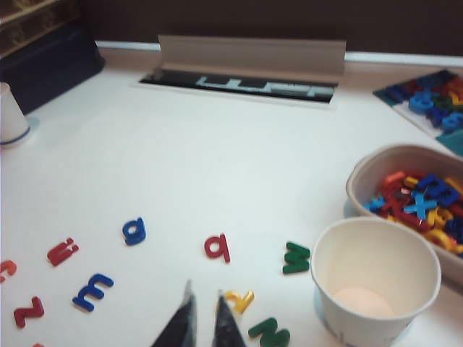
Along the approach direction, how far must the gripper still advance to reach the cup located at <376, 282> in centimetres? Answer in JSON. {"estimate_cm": 11.7}
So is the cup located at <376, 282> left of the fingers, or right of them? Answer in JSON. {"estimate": "right"}
